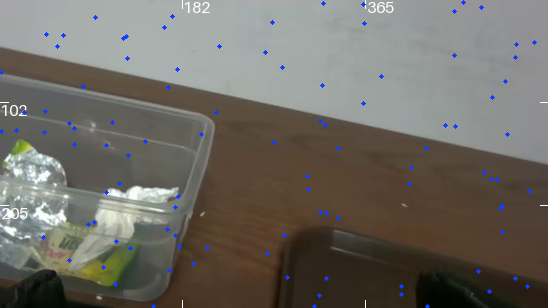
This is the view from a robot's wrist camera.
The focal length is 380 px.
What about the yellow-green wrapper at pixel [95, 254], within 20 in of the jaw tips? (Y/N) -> Y
